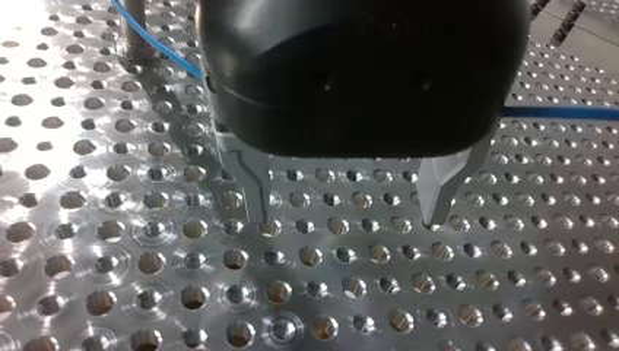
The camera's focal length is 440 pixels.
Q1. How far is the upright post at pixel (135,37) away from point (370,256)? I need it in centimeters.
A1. About 15.5 centimeters apart.

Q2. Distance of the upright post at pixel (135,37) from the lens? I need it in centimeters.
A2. I'd say 21.8 centimeters.

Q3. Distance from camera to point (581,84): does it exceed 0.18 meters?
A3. Yes

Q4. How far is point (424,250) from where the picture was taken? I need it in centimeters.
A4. About 18.3 centimeters from the camera.

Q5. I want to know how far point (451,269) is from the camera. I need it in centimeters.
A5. Close to 17.9 centimeters.

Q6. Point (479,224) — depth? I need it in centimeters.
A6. Around 19.9 centimeters.

